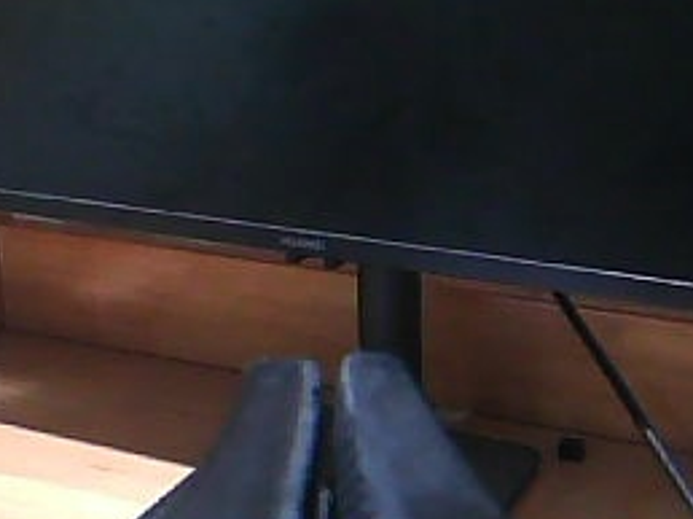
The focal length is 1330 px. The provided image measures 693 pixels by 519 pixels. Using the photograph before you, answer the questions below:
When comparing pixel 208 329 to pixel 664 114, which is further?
pixel 208 329

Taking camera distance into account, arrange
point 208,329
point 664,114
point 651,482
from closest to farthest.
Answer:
point 664,114, point 651,482, point 208,329

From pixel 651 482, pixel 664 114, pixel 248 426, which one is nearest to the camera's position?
pixel 248 426

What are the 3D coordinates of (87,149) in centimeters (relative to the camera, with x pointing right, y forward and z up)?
(-14.7, 74.6, 6.2)

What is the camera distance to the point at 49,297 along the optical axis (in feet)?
3.152

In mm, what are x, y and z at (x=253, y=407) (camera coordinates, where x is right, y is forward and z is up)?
(-7, 103, -11)

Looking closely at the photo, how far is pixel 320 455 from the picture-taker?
102 millimetres

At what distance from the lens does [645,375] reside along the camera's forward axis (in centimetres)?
78.7

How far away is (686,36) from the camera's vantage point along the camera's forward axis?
582 mm

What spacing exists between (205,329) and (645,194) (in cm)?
38.8

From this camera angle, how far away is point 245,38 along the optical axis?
680mm

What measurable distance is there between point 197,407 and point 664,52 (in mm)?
403

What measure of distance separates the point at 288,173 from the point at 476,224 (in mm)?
105

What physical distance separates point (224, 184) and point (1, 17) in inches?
6.62

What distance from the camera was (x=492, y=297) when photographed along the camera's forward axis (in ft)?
2.665

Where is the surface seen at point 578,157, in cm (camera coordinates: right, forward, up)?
(10.8, 62.0, 4.8)

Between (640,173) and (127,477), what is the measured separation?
0.347 m

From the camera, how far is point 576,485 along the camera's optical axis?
75.4cm

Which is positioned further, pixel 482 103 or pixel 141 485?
pixel 141 485

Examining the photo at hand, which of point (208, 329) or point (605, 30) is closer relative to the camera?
point (605, 30)

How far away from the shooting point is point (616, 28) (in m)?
0.594

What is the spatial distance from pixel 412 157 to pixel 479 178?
3.6cm

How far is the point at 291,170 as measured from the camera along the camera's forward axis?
0.690m
